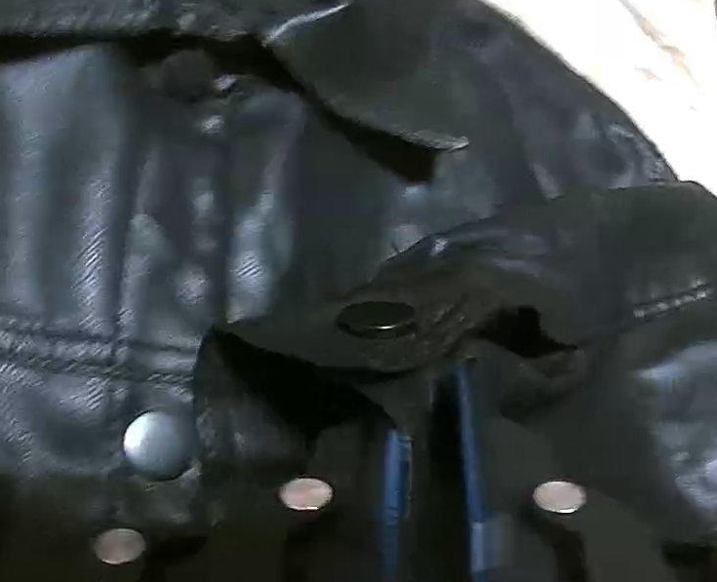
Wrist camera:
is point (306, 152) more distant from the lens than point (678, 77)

no

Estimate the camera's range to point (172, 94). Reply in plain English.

About 15 centimetres.

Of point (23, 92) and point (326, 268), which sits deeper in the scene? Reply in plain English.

Point (326, 268) is the farther one.

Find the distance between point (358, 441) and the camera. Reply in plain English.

It's 10 centimetres away.

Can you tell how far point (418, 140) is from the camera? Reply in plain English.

Somewhere near 19 centimetres.

